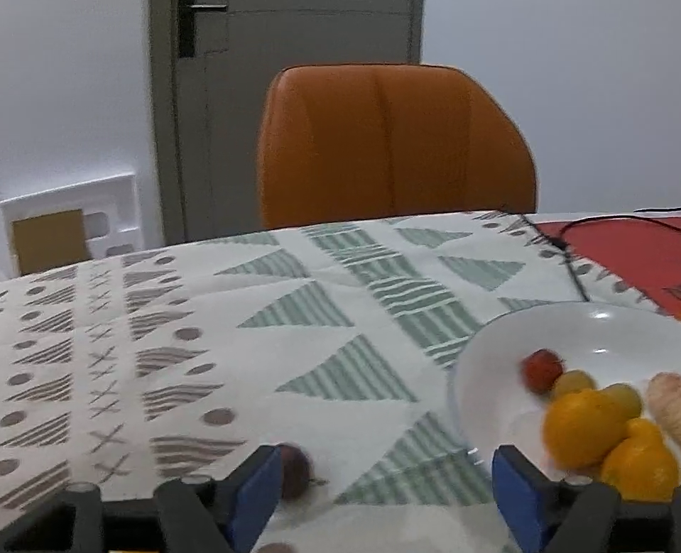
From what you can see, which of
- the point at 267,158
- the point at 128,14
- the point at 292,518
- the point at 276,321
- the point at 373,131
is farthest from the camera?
the point at 128,14

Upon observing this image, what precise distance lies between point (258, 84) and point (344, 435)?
1495mm

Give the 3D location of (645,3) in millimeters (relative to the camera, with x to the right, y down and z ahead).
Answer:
(575, -559, 811)

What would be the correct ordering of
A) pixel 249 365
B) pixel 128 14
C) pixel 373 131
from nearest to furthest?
pixel 249 365, pixel 373 131, pixel 128 14

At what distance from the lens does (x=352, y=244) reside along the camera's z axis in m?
0.49

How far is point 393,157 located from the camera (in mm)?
822

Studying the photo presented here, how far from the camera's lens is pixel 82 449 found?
0.24 meters

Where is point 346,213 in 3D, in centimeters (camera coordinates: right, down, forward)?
(0.7, -9.1, 75.6)

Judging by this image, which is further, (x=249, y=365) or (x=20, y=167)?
(x=20, y=167)

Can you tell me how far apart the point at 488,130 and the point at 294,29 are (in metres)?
0.97

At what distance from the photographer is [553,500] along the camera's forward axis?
0.09 m

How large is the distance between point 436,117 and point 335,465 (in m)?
0.70

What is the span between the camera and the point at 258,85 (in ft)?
5.14

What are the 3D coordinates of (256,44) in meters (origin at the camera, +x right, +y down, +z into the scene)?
(-0.268, -0.719, 1.511)

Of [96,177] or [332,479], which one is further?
[96,177]

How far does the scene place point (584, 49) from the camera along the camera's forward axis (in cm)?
100.5

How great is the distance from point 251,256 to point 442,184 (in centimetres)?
46.8

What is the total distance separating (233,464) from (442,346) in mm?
158

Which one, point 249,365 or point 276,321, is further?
point 276,321

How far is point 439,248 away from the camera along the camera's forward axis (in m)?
0.47

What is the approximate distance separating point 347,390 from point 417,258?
190 mm

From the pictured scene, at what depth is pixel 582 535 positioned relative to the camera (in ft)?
0.23

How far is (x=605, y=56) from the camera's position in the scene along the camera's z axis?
952 millimetres
